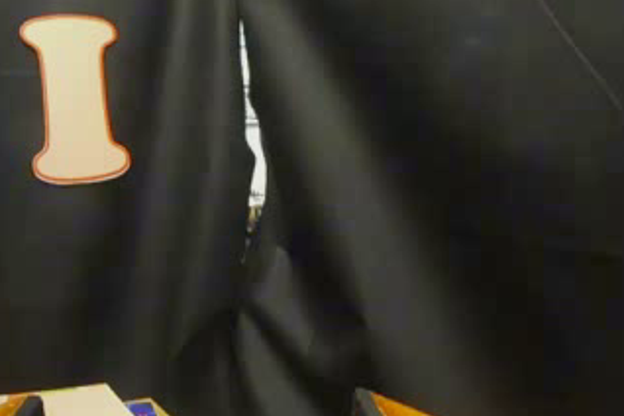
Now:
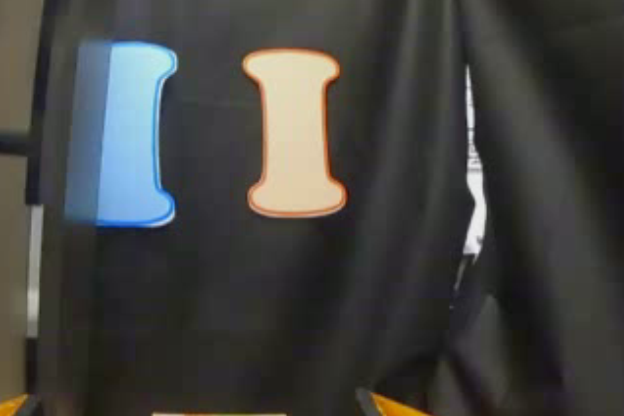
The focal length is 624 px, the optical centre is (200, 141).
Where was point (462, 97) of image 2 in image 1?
[236, 57]
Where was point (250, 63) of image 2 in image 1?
[27, 31]
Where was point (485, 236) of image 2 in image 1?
[268, 191]
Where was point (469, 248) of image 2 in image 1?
[253, 203]
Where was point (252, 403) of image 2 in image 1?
[68, 375]
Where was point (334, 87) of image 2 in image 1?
[111, 51]
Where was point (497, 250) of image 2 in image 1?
[283, 204]
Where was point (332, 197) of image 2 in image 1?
[116, 161]
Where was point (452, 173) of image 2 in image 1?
[231, 132]
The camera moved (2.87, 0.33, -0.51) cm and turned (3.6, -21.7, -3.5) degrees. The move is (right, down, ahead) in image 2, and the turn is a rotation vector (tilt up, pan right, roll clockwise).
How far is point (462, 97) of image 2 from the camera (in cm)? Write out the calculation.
Same point in image 1: (236, 57)
Lens distortion: too large to triangulate
Estimated depth ≈ 109.8 cm
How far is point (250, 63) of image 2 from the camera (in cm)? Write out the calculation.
Same point in image 1: (27, 31)
Lens distortion: too large to triangulate
Estimated depth ≈ 103.3 cm
